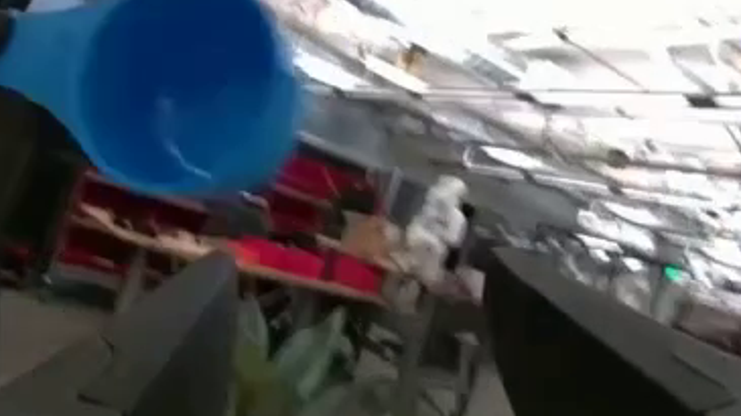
Q1. Robot, is the larger blue cup under 4.2 inches from your finger tips? Yes or no?
A1. No

